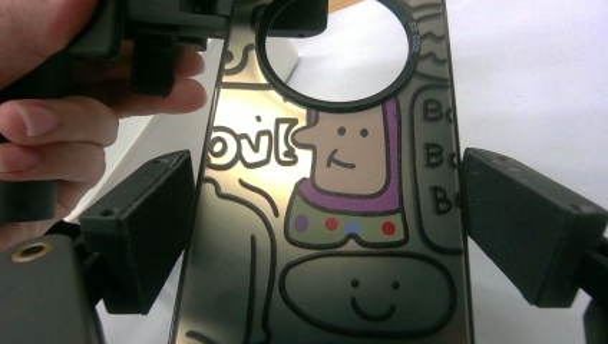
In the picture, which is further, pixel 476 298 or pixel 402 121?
pixel 476 298

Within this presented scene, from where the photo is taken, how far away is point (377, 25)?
321 mm

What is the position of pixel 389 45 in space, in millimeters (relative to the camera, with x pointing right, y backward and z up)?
(80, -288, 118)

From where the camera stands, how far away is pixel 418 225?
0.084m

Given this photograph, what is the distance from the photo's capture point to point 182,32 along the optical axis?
0.148 m

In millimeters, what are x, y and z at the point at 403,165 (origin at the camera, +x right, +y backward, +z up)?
(28, -88, 2)

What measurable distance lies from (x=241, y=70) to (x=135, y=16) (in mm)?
77

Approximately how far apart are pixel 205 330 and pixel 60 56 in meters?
0.135

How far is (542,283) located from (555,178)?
10.4 centimetres

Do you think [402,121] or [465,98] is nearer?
[402,121]

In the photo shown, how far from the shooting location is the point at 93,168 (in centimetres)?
14.9

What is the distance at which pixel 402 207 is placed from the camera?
0.086m

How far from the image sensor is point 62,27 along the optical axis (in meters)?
0.125

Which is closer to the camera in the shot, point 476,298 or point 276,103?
point 276,103

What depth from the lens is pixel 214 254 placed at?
87mm

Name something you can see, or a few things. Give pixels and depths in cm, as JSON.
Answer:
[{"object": "shiny metal plate", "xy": [344, 178], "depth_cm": 9.0}]

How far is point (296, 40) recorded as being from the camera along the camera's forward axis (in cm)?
41.6
